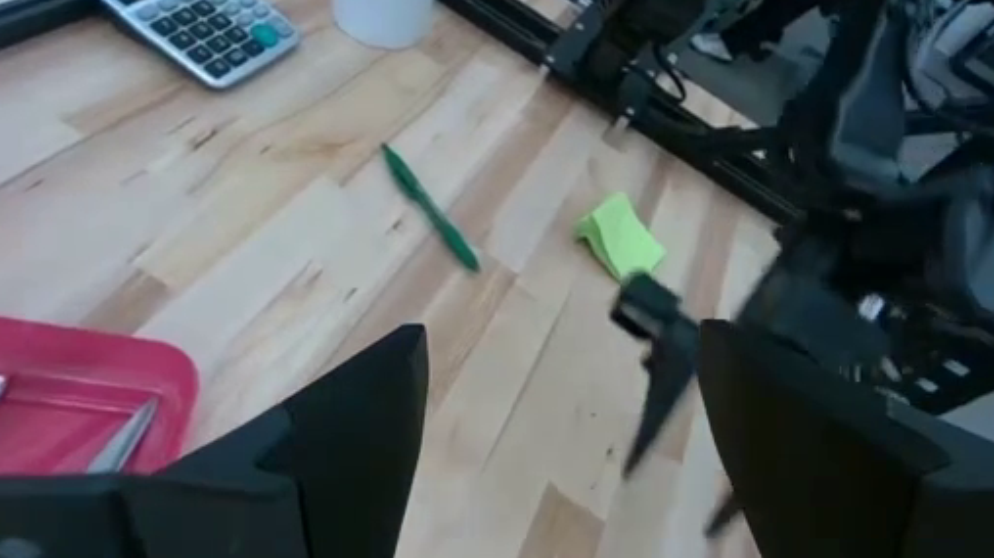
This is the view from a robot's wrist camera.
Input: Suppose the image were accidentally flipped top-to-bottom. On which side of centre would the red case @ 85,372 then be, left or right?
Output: left
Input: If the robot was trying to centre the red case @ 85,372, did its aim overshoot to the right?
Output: yes
